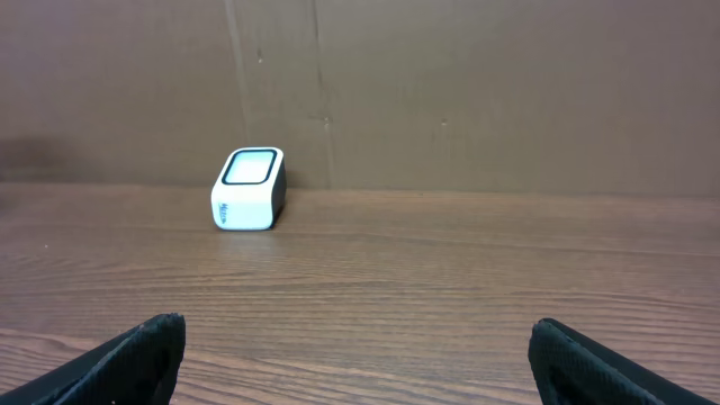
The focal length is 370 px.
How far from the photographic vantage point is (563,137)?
1.778 ft

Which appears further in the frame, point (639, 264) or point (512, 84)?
point (512, 84)

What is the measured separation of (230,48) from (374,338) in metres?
0.50

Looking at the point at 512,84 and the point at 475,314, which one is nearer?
the point at 475,314

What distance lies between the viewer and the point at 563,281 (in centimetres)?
38.7

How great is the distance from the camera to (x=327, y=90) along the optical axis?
0.58 m

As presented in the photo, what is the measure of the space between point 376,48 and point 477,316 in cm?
40.0

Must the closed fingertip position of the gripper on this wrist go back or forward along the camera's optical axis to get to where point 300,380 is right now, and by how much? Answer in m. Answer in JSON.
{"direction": "forward", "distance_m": 0.202}

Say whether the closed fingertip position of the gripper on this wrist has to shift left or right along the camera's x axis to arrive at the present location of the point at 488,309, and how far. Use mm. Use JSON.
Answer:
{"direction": "right", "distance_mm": 130}

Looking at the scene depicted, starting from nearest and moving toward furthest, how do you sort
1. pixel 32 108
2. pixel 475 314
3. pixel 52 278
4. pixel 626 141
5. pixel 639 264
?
pixel 475 314 < pixel 639 264 < pixel 52 278 < pixel 626 141 < pixel 32 108

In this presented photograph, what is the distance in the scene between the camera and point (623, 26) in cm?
47.2

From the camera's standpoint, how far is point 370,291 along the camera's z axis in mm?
392

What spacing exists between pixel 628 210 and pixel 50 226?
882 mm

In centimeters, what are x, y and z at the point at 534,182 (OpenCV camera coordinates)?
(28.3, -2.9, 57.7)

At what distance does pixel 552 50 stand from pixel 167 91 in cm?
62.2

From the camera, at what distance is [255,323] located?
0.36 meters

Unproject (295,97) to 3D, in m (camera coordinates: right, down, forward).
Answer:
(-0.101, -0.170, 0.598)

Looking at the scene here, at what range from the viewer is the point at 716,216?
0.49 meters

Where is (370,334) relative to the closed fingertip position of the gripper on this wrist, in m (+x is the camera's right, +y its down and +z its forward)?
(0.013, 0.089, 0.243)

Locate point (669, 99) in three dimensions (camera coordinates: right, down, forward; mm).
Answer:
(429, -139, 495)

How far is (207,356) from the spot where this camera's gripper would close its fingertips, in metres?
0.29

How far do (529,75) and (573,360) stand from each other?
52.9cm

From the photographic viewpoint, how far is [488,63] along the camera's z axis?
522 millimetres

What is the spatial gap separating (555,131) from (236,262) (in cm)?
48.8

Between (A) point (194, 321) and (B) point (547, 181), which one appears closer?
(A) point (194, 321)

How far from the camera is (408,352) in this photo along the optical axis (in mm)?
316

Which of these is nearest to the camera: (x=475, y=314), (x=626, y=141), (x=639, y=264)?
(x=475, y=314)
